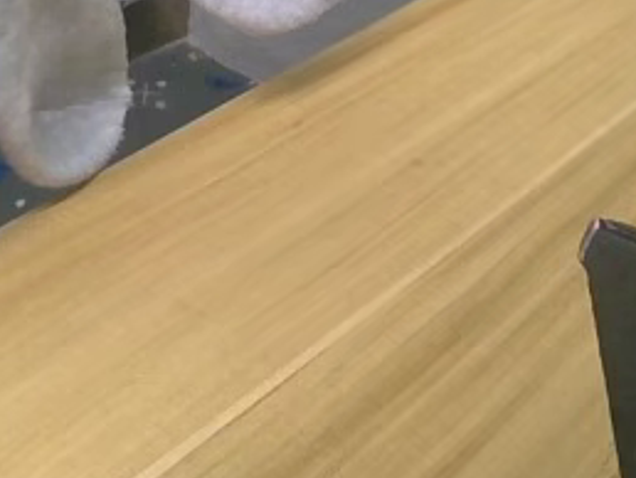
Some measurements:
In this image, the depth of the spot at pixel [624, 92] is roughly 370 mm.
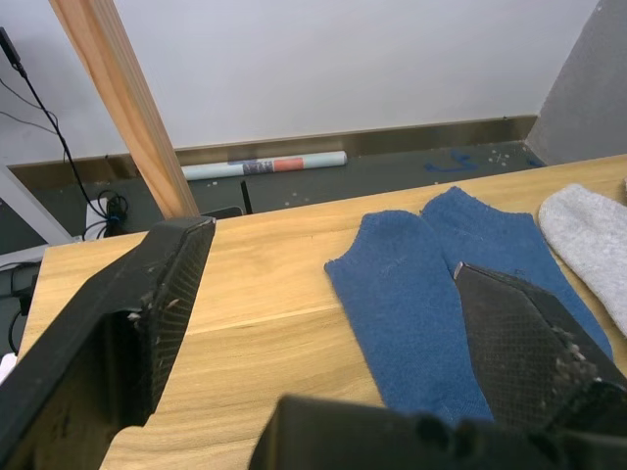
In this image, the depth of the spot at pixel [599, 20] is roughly 989 mm.
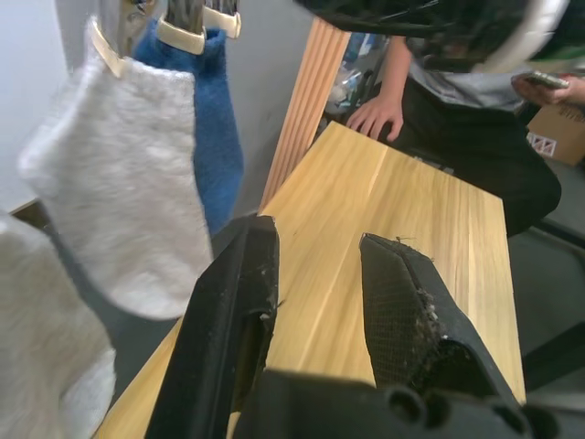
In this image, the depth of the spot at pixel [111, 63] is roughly 156 mm.
